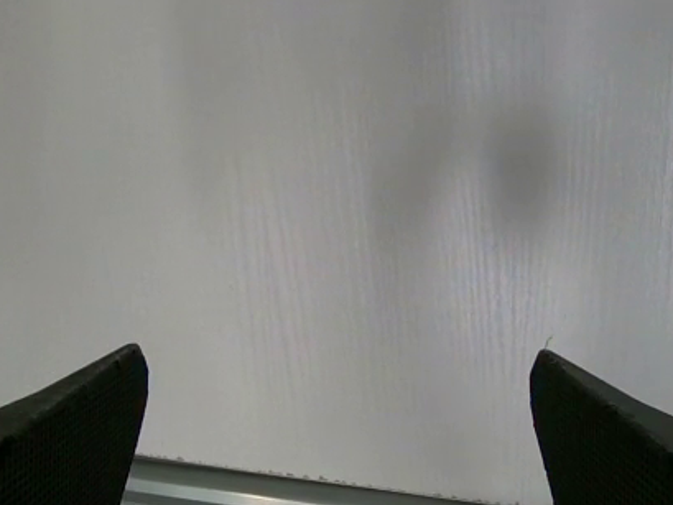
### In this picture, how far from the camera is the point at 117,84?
30.4 cm.

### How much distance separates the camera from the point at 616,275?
25.0 cm.

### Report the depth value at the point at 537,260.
25.9 cm.

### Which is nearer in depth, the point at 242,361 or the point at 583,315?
The point at 583,315.

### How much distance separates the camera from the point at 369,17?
25.7 cm.

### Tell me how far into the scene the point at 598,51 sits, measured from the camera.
23.3 cm.

